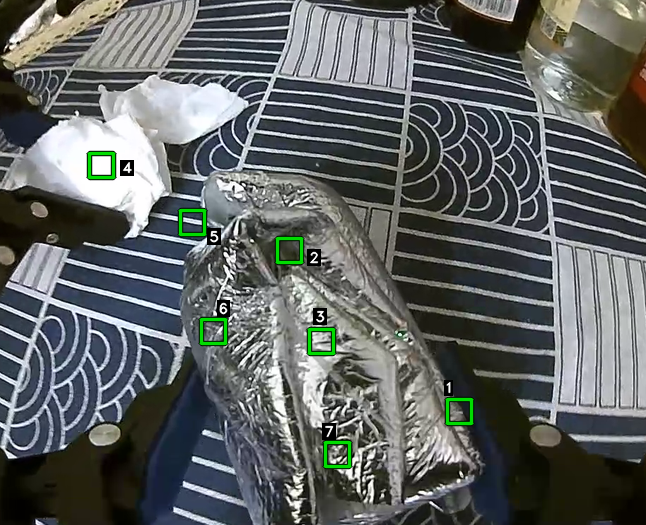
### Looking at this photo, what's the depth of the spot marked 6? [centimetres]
9.3 cm

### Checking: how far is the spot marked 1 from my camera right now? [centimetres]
8.2 cm

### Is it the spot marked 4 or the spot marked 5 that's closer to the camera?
the spot marked 4

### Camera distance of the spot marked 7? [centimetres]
7.5 cm

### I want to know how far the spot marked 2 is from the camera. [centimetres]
9.5 cm

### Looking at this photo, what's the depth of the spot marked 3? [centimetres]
8.5 cm

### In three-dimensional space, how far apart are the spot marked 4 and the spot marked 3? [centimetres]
12.3 cm

